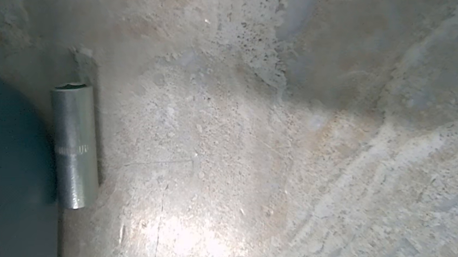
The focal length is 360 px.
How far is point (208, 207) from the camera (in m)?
0.155
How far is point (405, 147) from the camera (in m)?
0.140
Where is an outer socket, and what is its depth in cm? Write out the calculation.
Pixel: (74, 152)
Edges: (71, 83), (80, 208)
Span in pixels = √((80 - 71)² + (208 - 83)²) = 125 px
True span ≈ 4.7 cm
Distance from the camera = focal length · true span / span in pixels = 360 · 4.7 / 125 = 13.5 cm
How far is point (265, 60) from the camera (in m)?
0.141
